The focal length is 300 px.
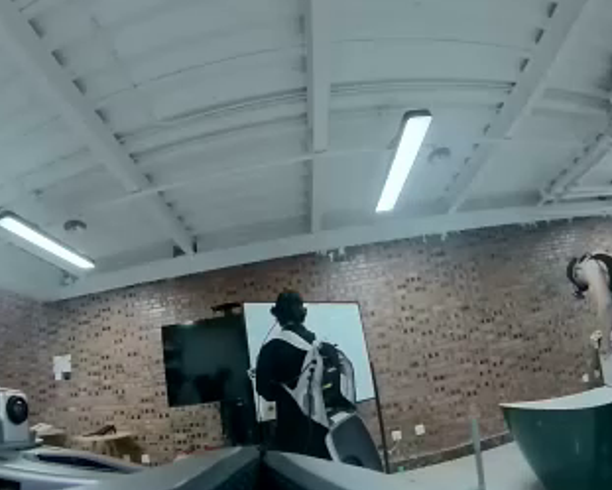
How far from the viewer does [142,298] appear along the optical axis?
3.097m

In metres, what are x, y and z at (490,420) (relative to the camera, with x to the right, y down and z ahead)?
(2.023, 1.726, 2.590)

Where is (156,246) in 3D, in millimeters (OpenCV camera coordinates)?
(-1794, -21, 3324)

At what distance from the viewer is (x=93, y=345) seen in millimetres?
2824

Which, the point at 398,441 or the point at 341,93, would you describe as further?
the point at 398,441

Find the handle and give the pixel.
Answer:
(481,457)

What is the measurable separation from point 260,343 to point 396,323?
5.419ft

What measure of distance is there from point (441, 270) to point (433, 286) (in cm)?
22.0

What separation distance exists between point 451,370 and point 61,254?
13.264 ft

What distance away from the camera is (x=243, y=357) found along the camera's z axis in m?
2.143

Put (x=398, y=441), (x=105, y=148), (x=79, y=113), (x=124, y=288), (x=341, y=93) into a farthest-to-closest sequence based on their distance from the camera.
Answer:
(x=124, y=288)
(x=398, y=441)
(x=341, y=93)
(x=105, y=148)
(x=79, y=113)

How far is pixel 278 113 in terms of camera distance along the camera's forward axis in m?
2.118

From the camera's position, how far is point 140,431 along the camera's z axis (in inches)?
96.01

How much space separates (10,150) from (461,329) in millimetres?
4401

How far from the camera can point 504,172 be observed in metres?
3.272

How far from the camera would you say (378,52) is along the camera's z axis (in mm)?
1826

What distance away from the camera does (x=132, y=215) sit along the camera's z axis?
2714mm

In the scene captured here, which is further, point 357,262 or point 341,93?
point 357,262
